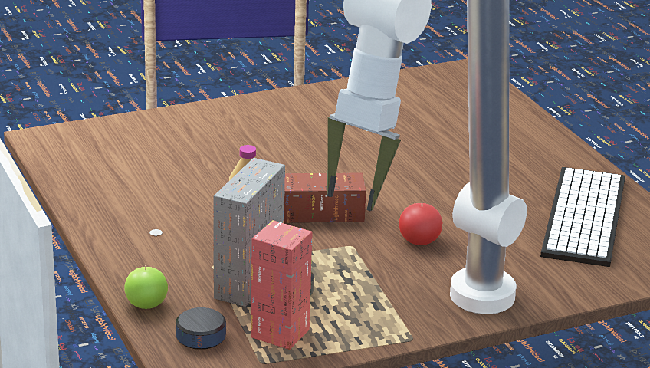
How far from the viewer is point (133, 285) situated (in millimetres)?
2852

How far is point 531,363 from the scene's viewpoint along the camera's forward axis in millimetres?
4090

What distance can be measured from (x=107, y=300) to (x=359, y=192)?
21.50 inches

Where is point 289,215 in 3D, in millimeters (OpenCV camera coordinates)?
(-69, 61, 3166)

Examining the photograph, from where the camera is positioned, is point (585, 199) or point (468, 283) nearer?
point (468, 283)

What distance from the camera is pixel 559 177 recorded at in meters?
3.373

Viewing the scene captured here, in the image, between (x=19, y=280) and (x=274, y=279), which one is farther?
(x=274, y=279)

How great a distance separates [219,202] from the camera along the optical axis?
2.824 m

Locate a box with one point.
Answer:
(280, 284)

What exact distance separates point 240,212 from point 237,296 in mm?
170

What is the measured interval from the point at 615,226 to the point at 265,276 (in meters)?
0.790

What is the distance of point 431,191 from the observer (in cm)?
330.4

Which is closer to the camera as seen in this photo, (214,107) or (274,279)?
(274,279)

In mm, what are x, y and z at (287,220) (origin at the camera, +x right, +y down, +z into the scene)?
(-72, 70, 3170)

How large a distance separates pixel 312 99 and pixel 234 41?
7.170ft

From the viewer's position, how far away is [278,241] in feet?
8.907

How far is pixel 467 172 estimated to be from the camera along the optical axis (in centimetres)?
337.9

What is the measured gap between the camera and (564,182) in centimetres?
332.0
